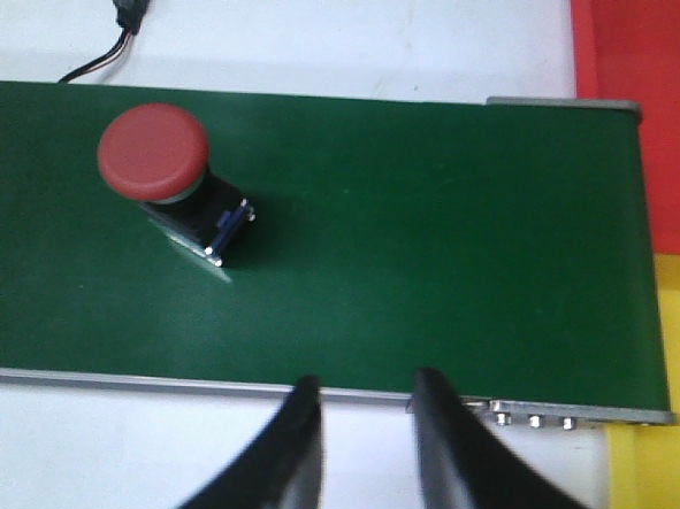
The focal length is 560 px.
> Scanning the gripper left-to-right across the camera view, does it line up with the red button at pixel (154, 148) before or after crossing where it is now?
Before
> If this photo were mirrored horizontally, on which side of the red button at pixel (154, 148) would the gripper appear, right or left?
Left
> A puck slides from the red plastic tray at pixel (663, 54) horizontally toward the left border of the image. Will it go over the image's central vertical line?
Yes
